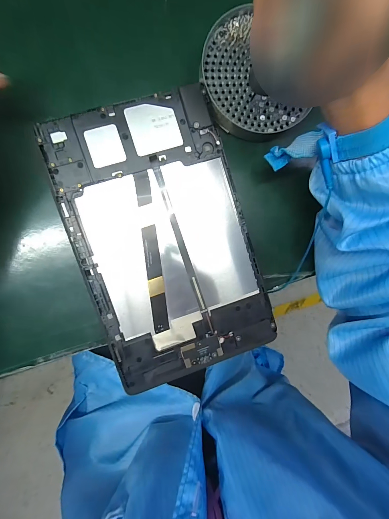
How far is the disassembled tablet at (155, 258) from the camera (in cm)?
24.0
